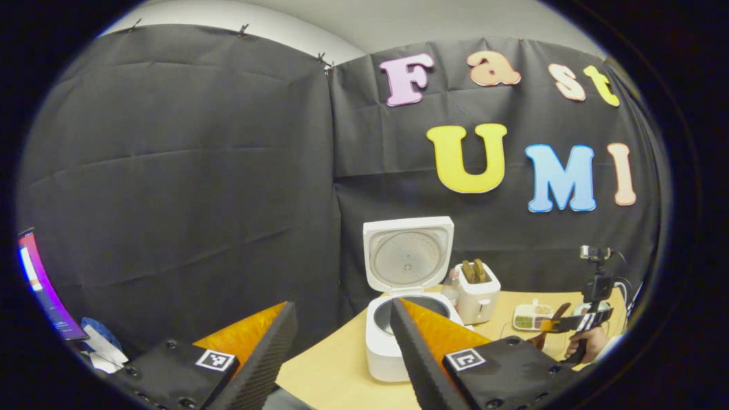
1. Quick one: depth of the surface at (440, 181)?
roughly 94.8 cm
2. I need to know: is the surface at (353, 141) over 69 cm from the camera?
yes
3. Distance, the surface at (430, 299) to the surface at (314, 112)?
roughly 118.0 cm
